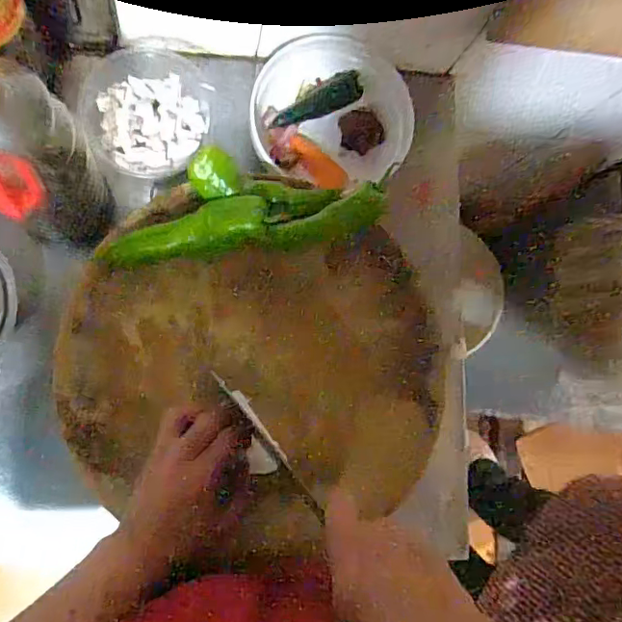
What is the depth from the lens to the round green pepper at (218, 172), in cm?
51.6
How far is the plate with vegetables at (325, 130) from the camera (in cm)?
62.4
